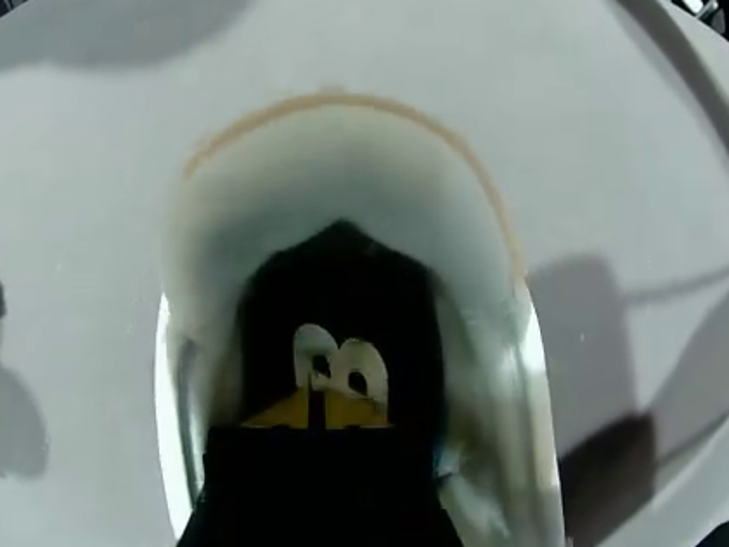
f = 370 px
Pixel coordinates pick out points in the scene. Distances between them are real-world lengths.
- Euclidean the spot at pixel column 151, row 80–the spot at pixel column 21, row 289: 5.3 inches
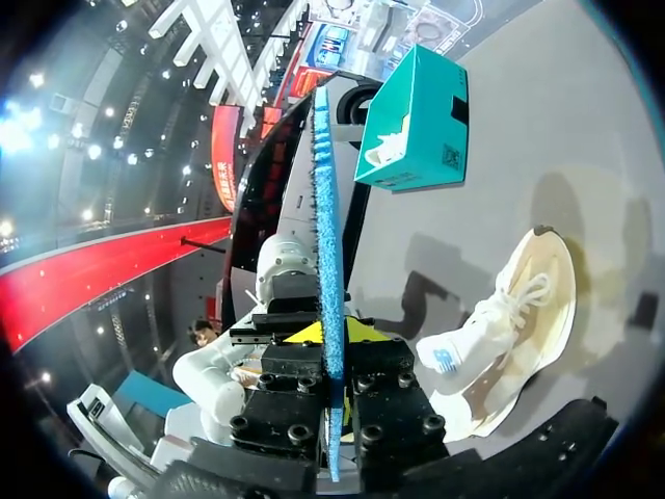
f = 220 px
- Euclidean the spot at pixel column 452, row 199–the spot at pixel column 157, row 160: 241.4 inches
